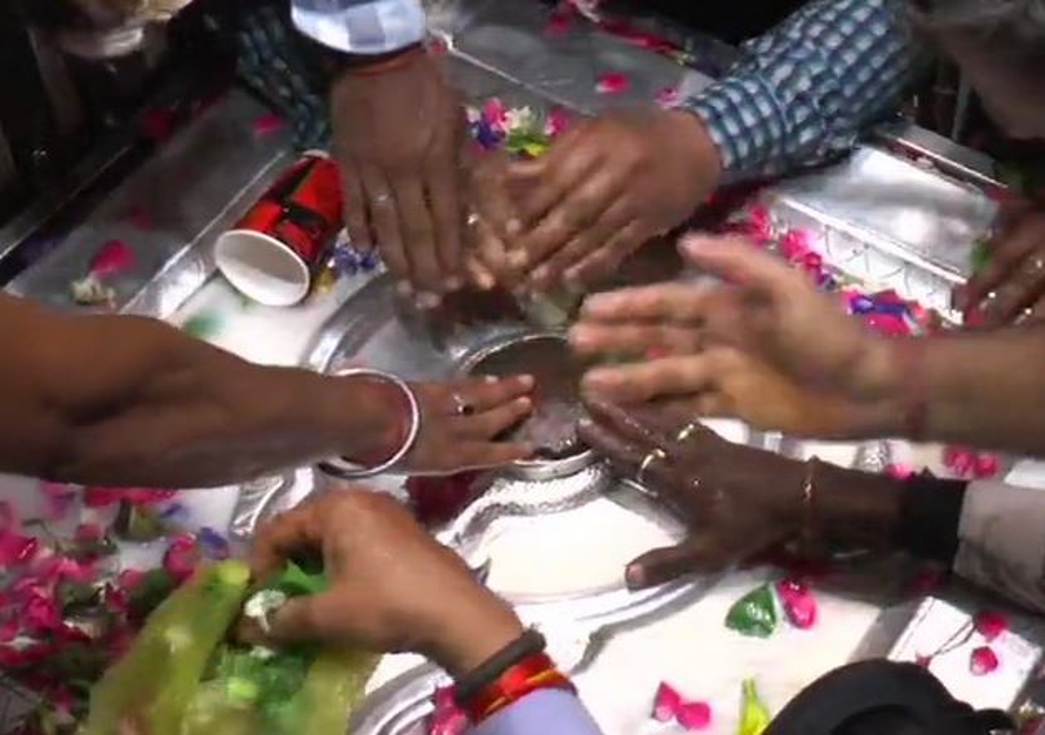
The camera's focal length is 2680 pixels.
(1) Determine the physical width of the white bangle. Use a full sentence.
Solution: To fit around the white bangle, the fingers should spread 0.08 m.
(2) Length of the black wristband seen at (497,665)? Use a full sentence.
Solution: A ruler laid along the black wristband seen at (497,665) would read about 0.06 m.
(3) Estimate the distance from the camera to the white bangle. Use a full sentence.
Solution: The distance between the lens and the white bangle is 1.86 m.
